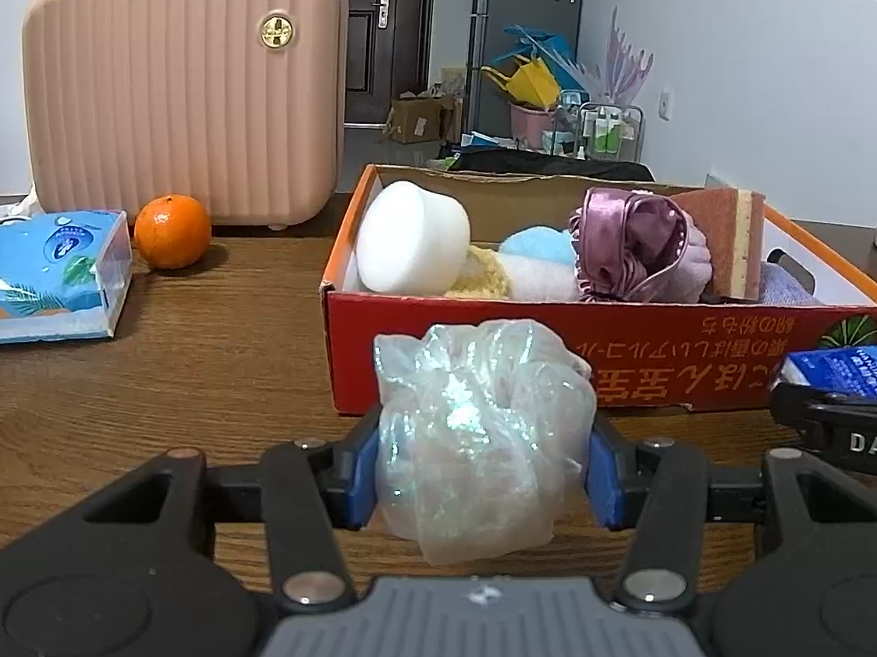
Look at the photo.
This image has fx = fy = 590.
Would a gripper entering from the left border of the photo reach the pink ribbed case at (179, 97) sooner than one entering from the right border?
Answer:
Yes.
Would the full blue tissue packet at (31, 280) have to move leftward in the picture to reach its centre?
Answer:
No.
Which side, right or left, should the arm veer to deliberately nudge the full blue tissue packet at (31, 280)?
Answer:
Left.
Turning the picture 90 degrees clockwise into portrait, which half would hold the red cardboard box at (608, 351), the bottom or top?
Answer:
Bottom.
